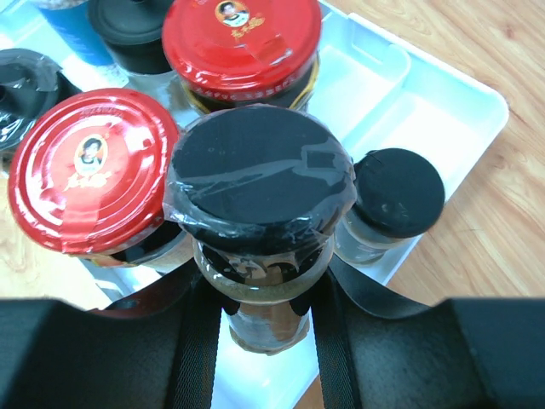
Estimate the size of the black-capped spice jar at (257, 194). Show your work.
Actual size ≈ 5.0 cm
Endpoints: (222, 292), (288, 109)
Size in pixels = sqrt((288 - 222)^2 + (292 - 109)^2) = 195 px
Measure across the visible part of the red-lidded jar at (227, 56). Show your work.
Actual size ≈ 6.0 cm
Endpoints: (167, 56), (317, 56)
Size in pixels = 317 - 167 = 150 px
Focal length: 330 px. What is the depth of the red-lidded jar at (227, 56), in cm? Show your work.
Distance = focal length * actual size / size in pixels = 330 * 6.0 / 150 = 13.2 cm
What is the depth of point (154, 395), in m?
0.051
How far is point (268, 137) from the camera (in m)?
0.077
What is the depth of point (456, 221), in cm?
23.8
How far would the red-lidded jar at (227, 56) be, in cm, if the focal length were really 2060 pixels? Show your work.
Distance = focal length * actual size / size in pixels = 2060 * 6.0 / 150 = 82.4 cm
